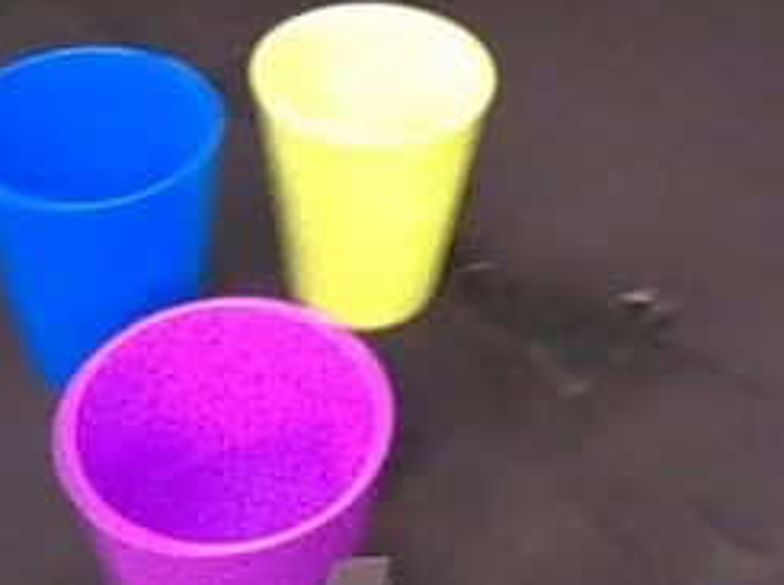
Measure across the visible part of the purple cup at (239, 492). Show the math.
Real span ≈ 6.2 cm
Edges: (100, 559), (394, 418)
Apparent span = √((394 - 100)² + (559 - 418)²) = 326 px
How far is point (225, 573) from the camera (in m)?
0.233
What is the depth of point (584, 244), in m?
0.427
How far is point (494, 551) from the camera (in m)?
0.332
